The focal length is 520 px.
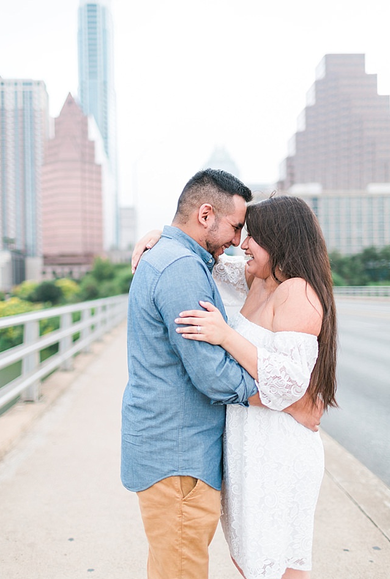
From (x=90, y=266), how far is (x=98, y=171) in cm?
1095

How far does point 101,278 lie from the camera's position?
123ft

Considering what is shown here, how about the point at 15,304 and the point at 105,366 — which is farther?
the point at 105,366

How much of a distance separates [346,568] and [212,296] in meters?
1.81

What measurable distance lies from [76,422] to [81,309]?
3551 millimetres

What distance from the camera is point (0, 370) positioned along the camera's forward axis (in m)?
4.69

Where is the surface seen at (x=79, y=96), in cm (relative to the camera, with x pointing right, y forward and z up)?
(-1090, 4885, 1831)

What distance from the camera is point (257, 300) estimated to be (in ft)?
6.73

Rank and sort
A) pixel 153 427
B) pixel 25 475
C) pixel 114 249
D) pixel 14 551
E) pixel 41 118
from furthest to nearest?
pixel 114 249 > pixel 41 118 > pixel 25 475 > pixel 14 551 > pixel 153 427

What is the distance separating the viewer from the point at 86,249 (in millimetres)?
37023

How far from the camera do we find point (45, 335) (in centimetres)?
636

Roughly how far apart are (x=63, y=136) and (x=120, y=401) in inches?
1460

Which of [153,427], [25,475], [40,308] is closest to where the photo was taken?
[153,427]

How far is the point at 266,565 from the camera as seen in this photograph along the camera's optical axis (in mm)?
1803

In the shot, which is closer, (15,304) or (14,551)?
(14,551)

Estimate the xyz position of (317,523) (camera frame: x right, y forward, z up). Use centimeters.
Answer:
(75, 317, -143)

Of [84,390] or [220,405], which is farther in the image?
[84,390]

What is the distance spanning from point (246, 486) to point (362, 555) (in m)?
1.37

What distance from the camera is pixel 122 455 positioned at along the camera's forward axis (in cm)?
187

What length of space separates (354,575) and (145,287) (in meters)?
1.91

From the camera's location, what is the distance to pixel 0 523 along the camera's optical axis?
3114mm

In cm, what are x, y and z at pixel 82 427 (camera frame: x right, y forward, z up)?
(-113, 517, -138)

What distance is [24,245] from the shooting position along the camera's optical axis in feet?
71.9
